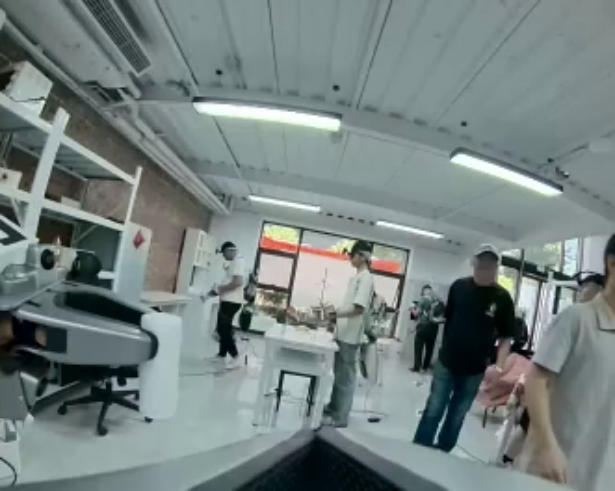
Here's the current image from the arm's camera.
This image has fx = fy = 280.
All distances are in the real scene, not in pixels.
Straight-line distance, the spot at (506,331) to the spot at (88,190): 3.8 metres.
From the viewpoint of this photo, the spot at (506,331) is 1.6 metres away.
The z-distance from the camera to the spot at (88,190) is 2.5 metres.
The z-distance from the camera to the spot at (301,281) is 4.9 metres.
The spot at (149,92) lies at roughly 2.5 metres from the camera.
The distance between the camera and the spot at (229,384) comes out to 2.8 metres.
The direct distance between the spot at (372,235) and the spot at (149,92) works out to 3.9 metres.
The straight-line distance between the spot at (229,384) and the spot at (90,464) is 1.8 metres.
